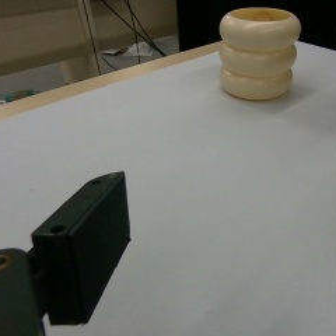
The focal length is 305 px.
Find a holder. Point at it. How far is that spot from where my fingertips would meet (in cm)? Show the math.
Where the fingertips would meet: pixel (239, 188), depth ≈ 11.4 cm
Holder: pixel (259, 53), depth ≈ 37.1 cm
Forward = object depth - fingertip depth = 37.1 - 11.4 = 25.7 cm
Right of the fingertips ≈ 4.6 cm
Down from the fingertips ≈ -14.7 cm
Total distance = √(forward² + right² + down²) = √(25.7² + 4.6² + (-14.7)²) = 30.0 cm
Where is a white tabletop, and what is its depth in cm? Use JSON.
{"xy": [212, 182], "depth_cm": 28.4}
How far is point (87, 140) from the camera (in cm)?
33.7
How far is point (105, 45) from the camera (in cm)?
161.2
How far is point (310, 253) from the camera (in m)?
0.223
